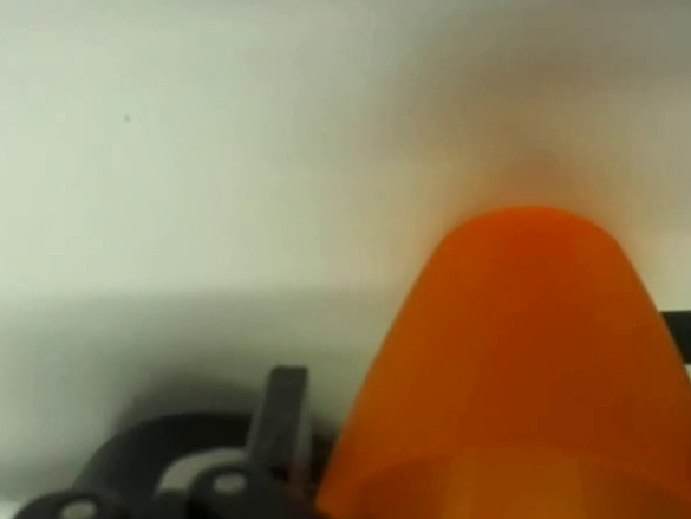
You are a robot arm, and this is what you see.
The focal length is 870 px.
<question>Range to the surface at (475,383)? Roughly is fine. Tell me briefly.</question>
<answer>Roughly 14 centimetres from the viewpoint.</answer>
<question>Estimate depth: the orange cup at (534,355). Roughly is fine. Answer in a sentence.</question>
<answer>The camera is 15 centimetres from the orange cup at (534,355).</answer>
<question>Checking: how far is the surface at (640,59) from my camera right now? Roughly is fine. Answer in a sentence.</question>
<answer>I'd estimate 17 centimetres.</answer>
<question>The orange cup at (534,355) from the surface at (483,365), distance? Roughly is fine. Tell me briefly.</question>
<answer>Around 1 centimetre, point to point.</answer>
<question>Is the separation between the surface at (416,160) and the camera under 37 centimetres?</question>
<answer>Yes</answer>
